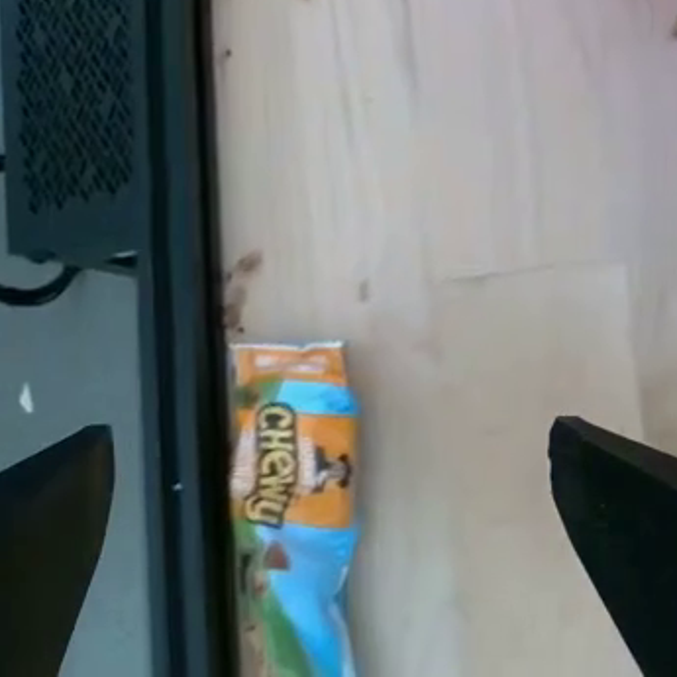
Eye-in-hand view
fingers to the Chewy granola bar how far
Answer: about 6.0 cm
